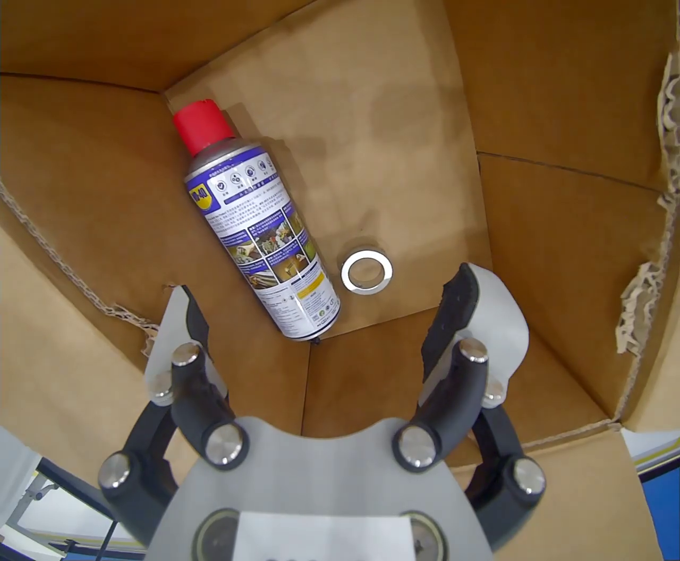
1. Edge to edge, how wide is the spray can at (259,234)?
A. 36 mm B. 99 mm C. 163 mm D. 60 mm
D. 60 mm
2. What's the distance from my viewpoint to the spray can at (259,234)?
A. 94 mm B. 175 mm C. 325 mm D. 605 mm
B. 175 mm
